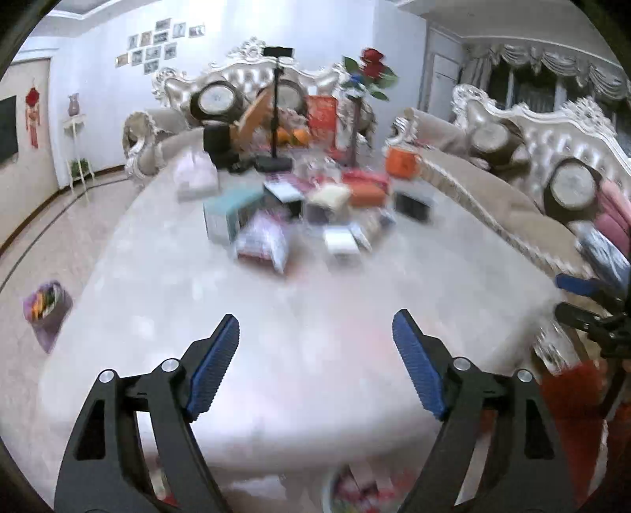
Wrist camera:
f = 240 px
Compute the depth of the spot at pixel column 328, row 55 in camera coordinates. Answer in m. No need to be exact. about 1.86 m
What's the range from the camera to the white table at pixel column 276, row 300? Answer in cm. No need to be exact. about 23 cm
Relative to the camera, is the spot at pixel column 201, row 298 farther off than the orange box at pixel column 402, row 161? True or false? false
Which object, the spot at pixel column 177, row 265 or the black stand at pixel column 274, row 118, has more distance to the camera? the black stand at pixel column 274, row 118
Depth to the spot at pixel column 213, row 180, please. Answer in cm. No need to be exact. about 43 cm
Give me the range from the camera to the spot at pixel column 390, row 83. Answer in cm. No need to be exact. about 48 cm
